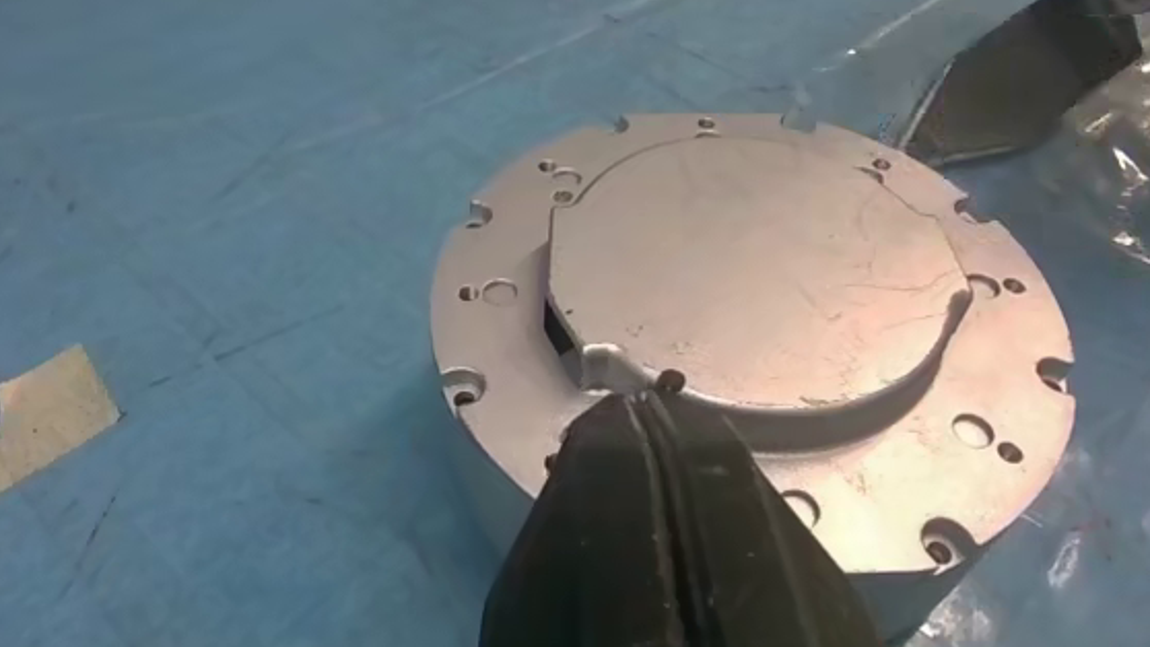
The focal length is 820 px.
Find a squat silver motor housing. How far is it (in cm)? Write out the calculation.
Pixel: (874, 334)
Opposite edges: (433, 284), (1068, 430)
Apparent size = sqrt((1068 - 433)^2 + (430 - 284)^2) = 652 px
Real size: about 9.5 cm
Distance = focal length * real size / apparent size = 820 * 9.5 / 652 = 11.9 cm
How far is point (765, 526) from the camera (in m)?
0.07
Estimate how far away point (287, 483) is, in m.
0.15
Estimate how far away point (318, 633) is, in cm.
12.8
